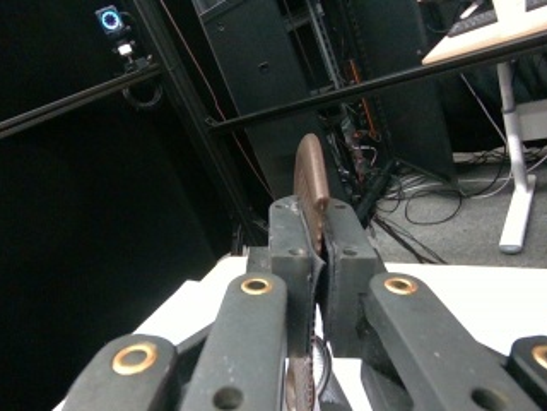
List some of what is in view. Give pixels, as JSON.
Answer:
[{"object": "brush", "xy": [310, 184]}]

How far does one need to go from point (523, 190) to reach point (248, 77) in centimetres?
119.0

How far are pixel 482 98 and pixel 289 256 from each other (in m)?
1.895

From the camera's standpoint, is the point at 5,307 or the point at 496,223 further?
the point at 496,223

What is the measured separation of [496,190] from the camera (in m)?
1.612

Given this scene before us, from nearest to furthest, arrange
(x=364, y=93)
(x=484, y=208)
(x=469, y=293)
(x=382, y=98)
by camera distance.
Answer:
(x=469, y=293)
(x=364, y=93)
(x=484, y=208)
(x=382, y=98)

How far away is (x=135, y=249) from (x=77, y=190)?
0.307 meters

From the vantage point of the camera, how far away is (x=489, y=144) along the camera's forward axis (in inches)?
69.16

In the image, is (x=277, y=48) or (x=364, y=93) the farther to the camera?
(x=277, y=48)

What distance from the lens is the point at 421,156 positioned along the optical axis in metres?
1.764

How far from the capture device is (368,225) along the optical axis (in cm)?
175.1

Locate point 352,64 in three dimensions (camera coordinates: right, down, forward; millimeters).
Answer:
(400, -710, 1863)

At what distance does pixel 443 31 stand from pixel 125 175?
127.5 centimetres

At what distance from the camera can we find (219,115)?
1.526 m

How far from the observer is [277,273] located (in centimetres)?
8.1

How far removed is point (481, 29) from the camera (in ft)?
3.639

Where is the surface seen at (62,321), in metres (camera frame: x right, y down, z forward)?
(-0.690, 0.378, 1.213)

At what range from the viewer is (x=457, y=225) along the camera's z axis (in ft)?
4.997
